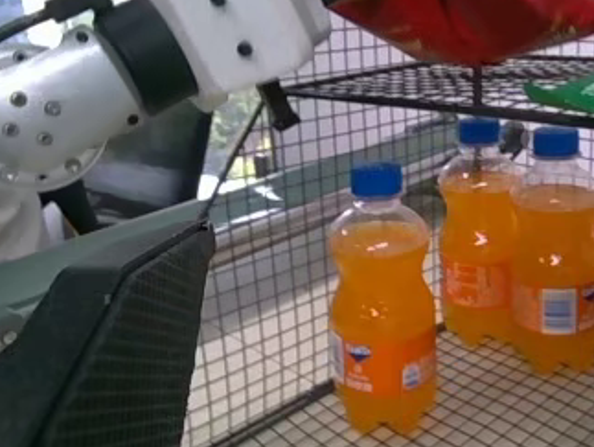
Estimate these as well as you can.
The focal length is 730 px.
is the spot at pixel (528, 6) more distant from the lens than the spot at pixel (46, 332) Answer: Yes.
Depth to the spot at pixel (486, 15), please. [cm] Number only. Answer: 31.5
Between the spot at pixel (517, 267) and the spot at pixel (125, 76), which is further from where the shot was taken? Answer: spot at pixel (517, 267)
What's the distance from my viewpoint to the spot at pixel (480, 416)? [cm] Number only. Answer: 43.0
